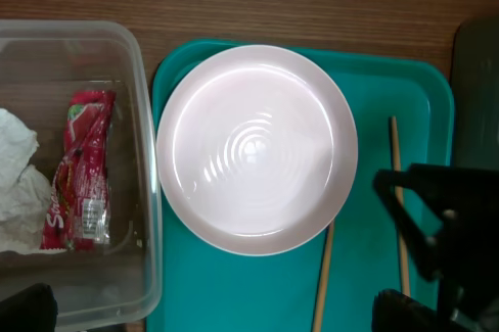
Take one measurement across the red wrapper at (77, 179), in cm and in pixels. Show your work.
Physical span ≈ 13.1 cm
Edges: (74, 250), (81, 92)
Apparent span = √((81 − 74)² + (250 − 92)²) = 158 px
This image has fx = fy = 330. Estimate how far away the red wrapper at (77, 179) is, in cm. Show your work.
Distance = focal length × physical span ÷ apparent span = 330 × 13.1 ÷ 158 = 27.4 cm
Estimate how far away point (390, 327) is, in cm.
8.7
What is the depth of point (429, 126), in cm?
34.9
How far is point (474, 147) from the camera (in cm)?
32.6
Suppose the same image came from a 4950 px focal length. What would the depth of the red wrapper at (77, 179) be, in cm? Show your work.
Distance = focal length × physical span ÷ apparent span = 4950 × 13.1 ÷ 158 = 410.4 cm
